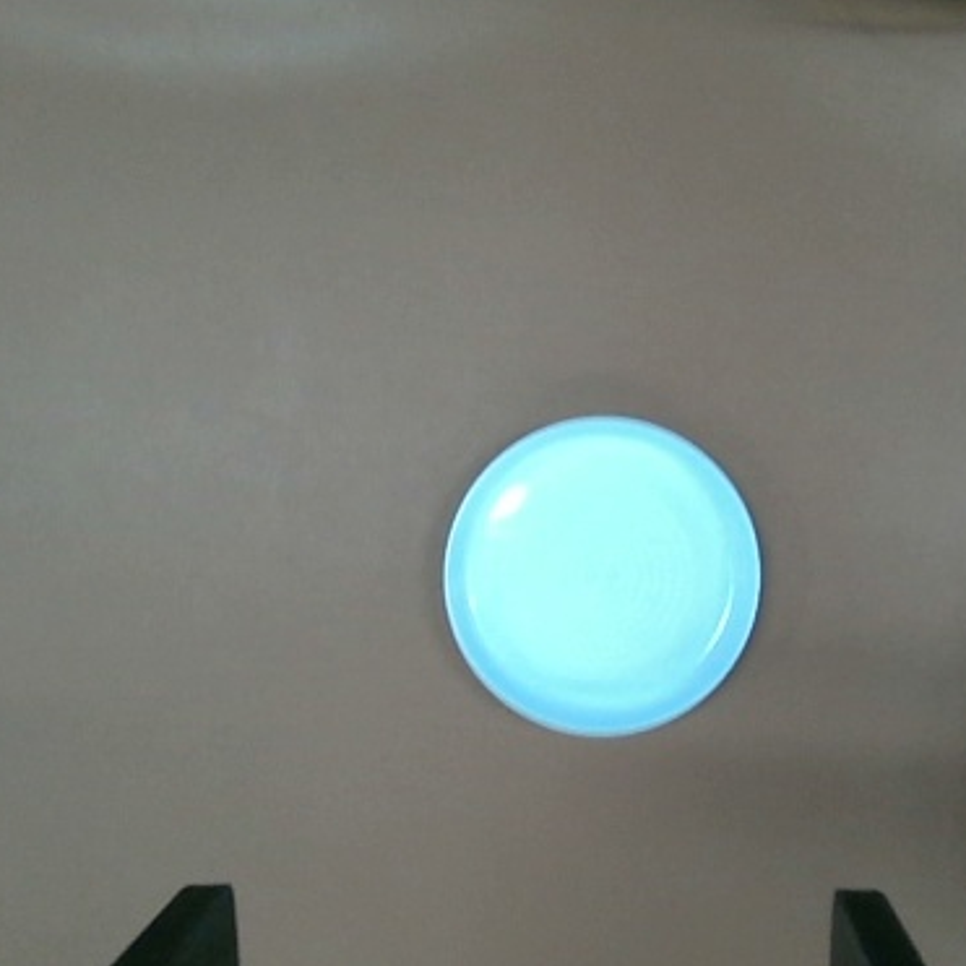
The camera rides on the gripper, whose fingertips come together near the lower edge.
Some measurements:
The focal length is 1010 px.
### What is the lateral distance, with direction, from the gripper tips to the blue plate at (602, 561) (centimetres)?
1.3 right

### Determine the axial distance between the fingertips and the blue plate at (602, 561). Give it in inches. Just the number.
17.6

